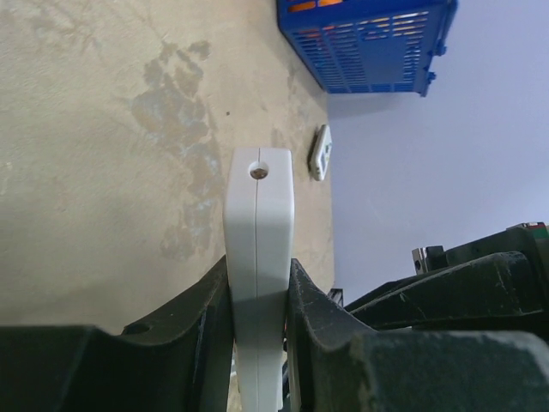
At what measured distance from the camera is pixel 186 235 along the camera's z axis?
9.12 inches

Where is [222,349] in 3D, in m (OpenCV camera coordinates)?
(-0.017, 0.043, 0.101)

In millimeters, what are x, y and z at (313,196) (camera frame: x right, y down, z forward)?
(61, -23, 607)

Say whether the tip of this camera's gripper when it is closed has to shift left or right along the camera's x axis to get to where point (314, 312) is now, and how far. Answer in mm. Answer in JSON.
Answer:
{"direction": "right", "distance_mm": 17}

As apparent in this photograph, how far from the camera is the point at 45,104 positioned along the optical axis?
13.8 centimetres

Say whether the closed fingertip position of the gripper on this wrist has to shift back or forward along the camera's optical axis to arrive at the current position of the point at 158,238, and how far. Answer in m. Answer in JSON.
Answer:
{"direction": "forward", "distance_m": 0.056}

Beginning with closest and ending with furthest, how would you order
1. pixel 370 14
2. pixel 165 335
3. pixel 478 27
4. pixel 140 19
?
pixel 165 335 < pixel 140 19 < pixel 370 14 < pixel 478 27

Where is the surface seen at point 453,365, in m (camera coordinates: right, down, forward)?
(0.016, 0.015, 0.031)

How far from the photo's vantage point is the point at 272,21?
0.42m

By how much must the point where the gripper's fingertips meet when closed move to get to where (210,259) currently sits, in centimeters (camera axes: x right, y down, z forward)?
(-4.6, 1.5, 11.3)

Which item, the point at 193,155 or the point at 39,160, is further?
the point at 193,155

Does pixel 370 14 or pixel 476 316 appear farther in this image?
pixel 370 14

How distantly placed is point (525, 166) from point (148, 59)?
76.7 cm

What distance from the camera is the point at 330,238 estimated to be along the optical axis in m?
0.76

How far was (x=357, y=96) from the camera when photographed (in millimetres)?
794

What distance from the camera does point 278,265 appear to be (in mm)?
102

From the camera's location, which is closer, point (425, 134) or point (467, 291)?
point (467, 291)

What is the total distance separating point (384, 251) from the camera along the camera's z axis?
790mm

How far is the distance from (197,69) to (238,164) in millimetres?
184

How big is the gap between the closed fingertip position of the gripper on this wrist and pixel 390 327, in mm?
65

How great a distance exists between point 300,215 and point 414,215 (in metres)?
0.37

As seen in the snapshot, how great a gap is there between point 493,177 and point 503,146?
67 mm

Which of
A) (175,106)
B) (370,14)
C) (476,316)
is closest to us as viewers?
(476,316)

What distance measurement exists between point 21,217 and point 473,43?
0.86 meters

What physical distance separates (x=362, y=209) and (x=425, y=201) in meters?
0.14

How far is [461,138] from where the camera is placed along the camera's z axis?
2.385 feet

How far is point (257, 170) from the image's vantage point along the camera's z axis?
103 mm
